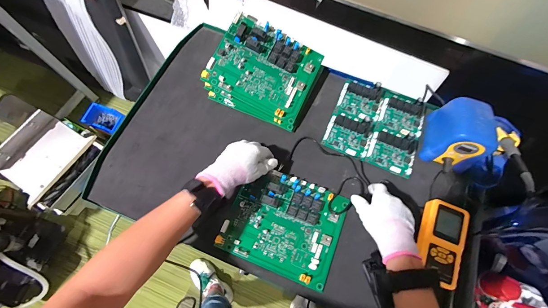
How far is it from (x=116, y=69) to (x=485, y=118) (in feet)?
4.940

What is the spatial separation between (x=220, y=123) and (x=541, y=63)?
4.308 ft

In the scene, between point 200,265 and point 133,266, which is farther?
point 200,265

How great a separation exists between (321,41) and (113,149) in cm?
67.6

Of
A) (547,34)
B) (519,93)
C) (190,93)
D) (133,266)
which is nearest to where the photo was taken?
(133,266)

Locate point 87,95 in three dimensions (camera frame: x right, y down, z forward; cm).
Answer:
(-99.3, -30.9, 141.8)

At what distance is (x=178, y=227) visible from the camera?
34.2 cm

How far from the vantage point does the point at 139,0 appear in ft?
3.751

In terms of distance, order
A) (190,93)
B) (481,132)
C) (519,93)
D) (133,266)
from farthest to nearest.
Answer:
(519,93) → (190,93) → (481,132) → (133,266)

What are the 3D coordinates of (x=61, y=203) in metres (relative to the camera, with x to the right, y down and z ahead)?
(-0.814, 0.189, 1.014)

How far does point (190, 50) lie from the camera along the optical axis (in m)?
0.606

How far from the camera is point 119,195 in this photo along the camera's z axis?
48.8 cm

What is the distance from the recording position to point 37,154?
39.97 inches

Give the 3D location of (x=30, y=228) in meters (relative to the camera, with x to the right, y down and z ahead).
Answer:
(-1.049, 0.323, 1.142)

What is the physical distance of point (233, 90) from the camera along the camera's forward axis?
52.4 cm

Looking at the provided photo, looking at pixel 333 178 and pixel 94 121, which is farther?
pixel 94 121

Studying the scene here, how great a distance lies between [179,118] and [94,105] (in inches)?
36.84

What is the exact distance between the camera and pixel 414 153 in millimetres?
530

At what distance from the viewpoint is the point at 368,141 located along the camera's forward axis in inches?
21.27

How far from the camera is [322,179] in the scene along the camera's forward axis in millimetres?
517

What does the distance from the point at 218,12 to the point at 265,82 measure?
1.895 ft

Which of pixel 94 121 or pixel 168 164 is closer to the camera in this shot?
pixel 168 164

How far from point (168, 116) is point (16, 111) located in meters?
1.131
